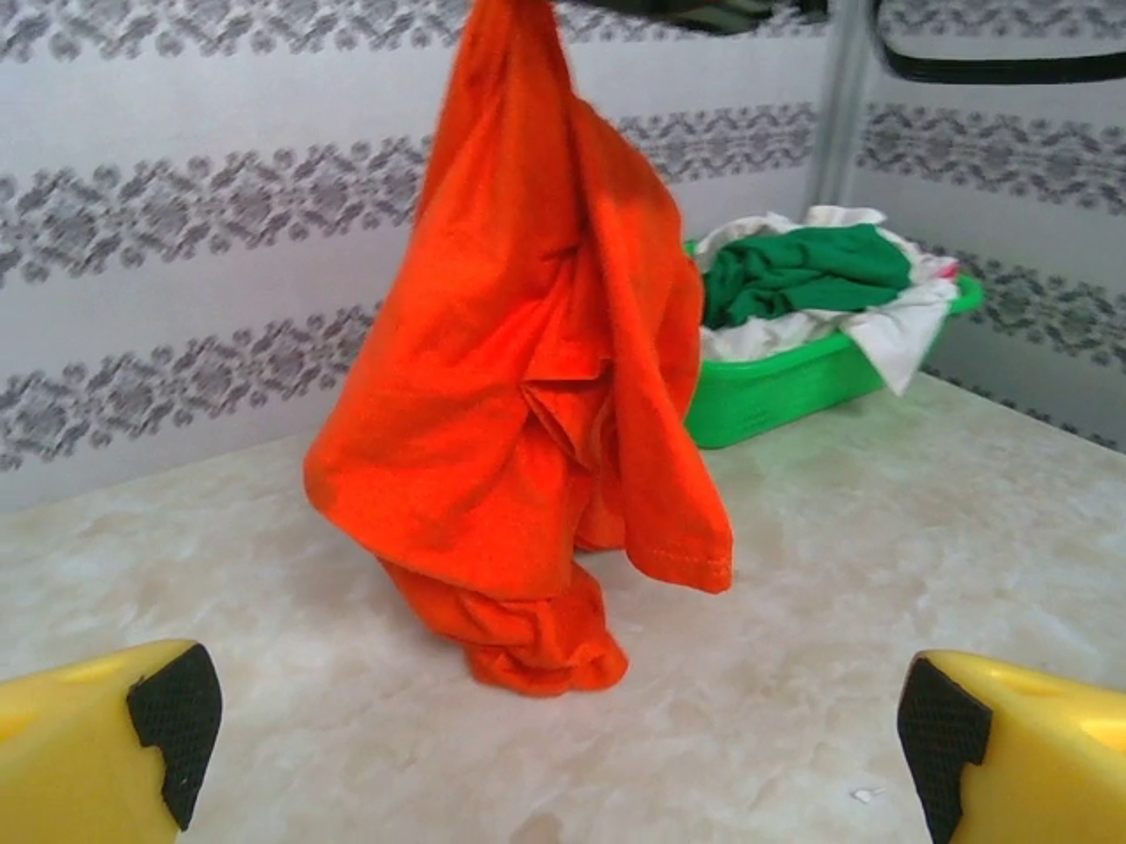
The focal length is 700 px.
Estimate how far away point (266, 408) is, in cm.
59.5
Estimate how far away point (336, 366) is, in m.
0.614
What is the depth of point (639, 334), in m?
0.270
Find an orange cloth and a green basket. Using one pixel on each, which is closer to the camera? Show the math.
Orange cloth: at (502, 431), depth ~ 30.4 cm
Green basket: at (745, 400), depth ~ 55.1 cm
Comparison: 30.4 < 55.1
Closer: orange cloth
